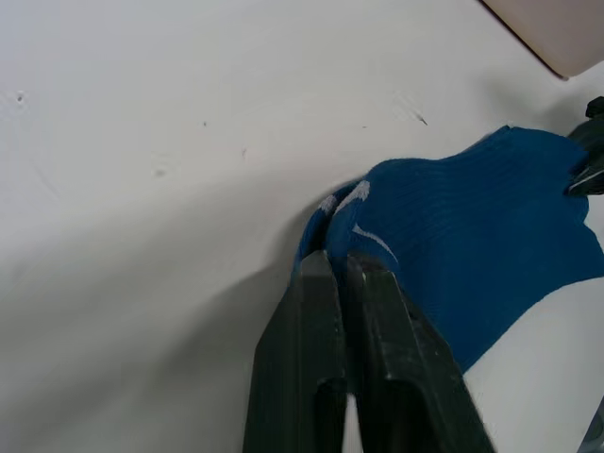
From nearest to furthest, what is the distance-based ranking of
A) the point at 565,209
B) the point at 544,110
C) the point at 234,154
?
the point at 234,154 < the point at 565,209 < the point at 544,110

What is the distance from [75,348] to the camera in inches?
3.58

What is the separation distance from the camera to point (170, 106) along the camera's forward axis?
0.133 meters

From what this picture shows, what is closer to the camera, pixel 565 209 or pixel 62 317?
pixel 62 317

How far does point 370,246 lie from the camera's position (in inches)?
4.85

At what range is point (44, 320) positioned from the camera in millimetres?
91

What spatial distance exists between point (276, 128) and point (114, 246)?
0.077 meters

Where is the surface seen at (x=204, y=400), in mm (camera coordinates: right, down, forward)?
(-25, 47, 98)

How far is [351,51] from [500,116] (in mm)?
122

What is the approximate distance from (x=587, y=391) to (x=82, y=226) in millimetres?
216

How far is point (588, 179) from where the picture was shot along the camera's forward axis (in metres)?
0.195

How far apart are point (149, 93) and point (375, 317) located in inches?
4.44

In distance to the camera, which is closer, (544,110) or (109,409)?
(109,409)

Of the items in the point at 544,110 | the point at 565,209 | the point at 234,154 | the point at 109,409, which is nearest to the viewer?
the point at 109,409

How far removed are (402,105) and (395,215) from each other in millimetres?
88

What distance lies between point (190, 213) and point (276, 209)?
0.099ft

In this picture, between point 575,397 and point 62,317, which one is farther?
point 575,397

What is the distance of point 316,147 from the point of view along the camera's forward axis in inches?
6.15

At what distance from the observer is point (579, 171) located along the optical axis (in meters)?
0.203

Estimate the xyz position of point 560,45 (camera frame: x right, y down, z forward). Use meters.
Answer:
(0.234, -0.158, 0.333)

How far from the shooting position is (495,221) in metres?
0.172

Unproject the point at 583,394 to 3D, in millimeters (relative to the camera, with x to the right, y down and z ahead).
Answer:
(128, 78, 165)

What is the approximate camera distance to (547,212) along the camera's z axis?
0.628ft
